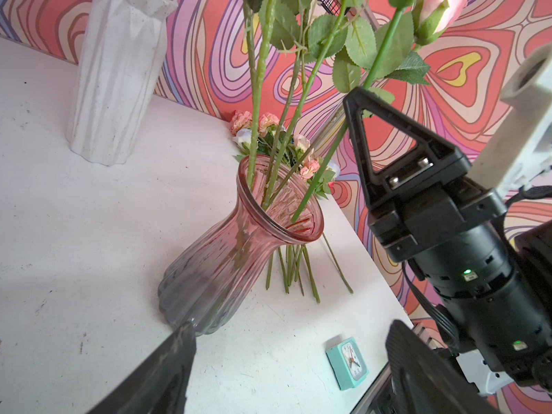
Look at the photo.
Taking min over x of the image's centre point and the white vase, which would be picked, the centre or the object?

The object

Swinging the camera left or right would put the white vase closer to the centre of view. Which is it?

Left

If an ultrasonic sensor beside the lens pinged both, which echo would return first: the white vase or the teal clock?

The white vase

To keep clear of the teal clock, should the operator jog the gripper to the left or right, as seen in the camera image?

Left

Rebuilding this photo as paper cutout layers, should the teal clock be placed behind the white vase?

Yes

